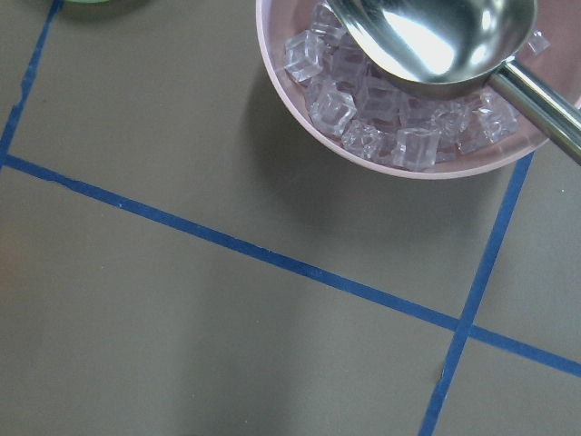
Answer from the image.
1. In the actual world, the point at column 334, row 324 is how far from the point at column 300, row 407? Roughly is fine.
7 cm
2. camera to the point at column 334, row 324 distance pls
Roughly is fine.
33 cm
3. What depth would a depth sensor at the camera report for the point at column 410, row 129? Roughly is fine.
28 cm
